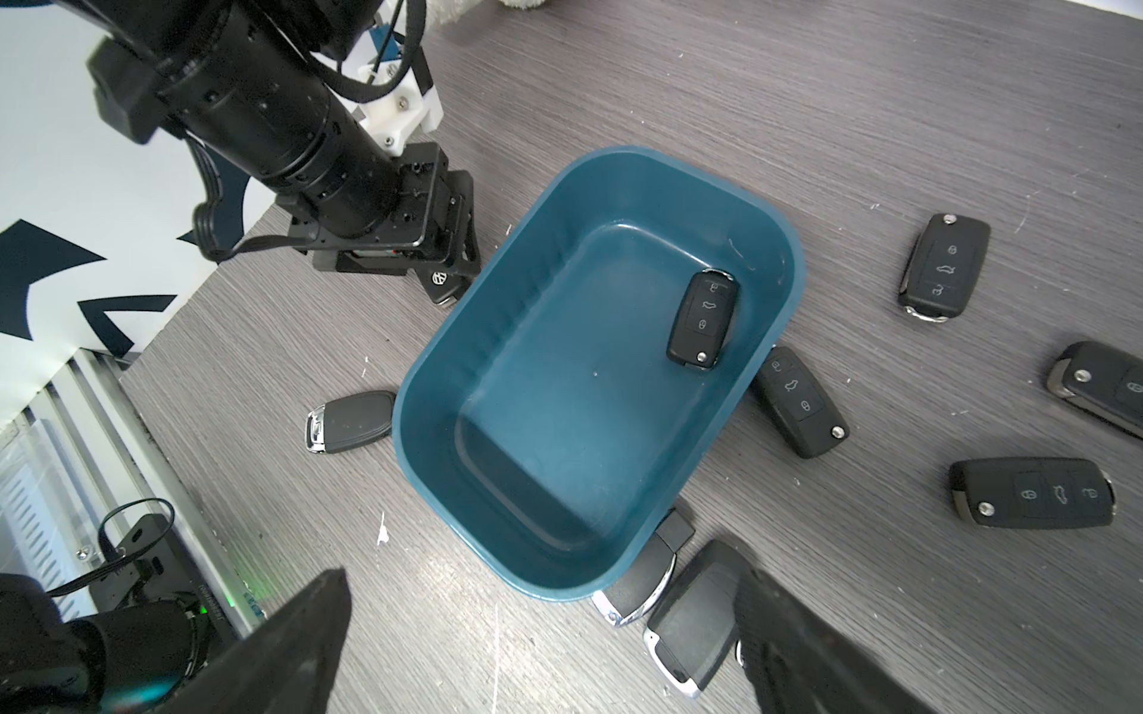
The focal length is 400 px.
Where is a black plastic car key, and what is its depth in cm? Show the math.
Pixel: (692, 630)
Opposite edges: (663, 673), (740, 555)
Apparent size = √((740 - 663)² + (673 - 555)²) = 141 px
Actual size ≈ 7.6 cm
Depth = focal length · actual size / apparent size = 400 · 7.6 / 141 = 21.6 cm
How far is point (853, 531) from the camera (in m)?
0.233
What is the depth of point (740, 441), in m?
0.259
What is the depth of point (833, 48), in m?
0.327
